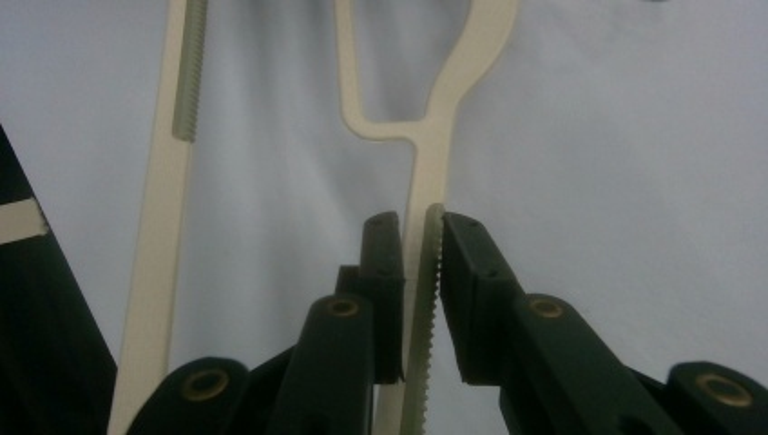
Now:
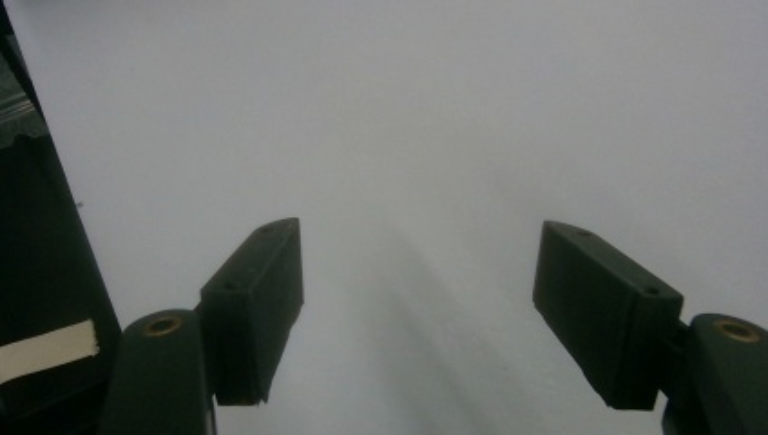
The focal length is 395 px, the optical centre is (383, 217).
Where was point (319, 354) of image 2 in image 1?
[269, 276]
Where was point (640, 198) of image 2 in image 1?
[637, 136]
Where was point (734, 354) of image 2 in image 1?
on the gripper
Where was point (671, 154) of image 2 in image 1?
[687, 86]
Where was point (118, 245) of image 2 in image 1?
[39, 135]
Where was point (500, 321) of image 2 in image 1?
hidden
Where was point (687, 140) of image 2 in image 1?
[711, 69]
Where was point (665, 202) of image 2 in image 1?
[662, 144]
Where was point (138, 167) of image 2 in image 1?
[51, 33]
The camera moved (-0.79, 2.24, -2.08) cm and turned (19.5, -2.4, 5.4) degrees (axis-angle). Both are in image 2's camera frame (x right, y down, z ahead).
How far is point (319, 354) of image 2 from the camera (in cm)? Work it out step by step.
Same point in image 1: (269, 276)
Lens distortion: small
With the camera's turn undone = (269, 276) rotated by (-19.5, 2.4, -5.4) degrees = (287, 437)
Parallax in y = 437 − 354 = 83 px
Pixels from centre = 437 − 217 = 220 px
Depth = (focal length × move down − pixels from centre × move ahead) / parallax = (395 × 2.24 − 220 × (-2.08)) / 83 = (884.8 − (-457.6)) / 83 = 1342.4 / 83 = 16.2 cm
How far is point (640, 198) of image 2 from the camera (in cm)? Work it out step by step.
Same point in image 1: (637, 136)
Lens distortion: small
With the camera's turn undone = (637, 136) rotated by (-19.5, 2.4, -5.4) degrees = (653, 247)
Parallax in y = 247 − 198 = 49 px
Pixels from centre = 247 − 217 = 30 px
Depth = (focal length × move down − pixels from centre × move ahead) / parallax = (395 × 2.24 − 30 × (-2.08)) / 49 = (884.8 − (-62.4)) / 49 = 947.2 / 49 = 19.3 cm
